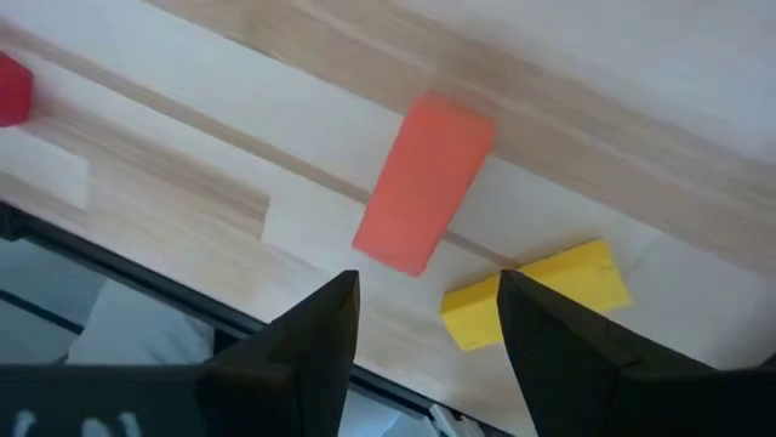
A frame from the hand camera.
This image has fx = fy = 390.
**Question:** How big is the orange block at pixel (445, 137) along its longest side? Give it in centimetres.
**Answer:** 6.5

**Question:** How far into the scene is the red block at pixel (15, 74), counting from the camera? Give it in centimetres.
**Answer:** 16.8

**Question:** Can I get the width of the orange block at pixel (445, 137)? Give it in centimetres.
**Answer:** 3.0

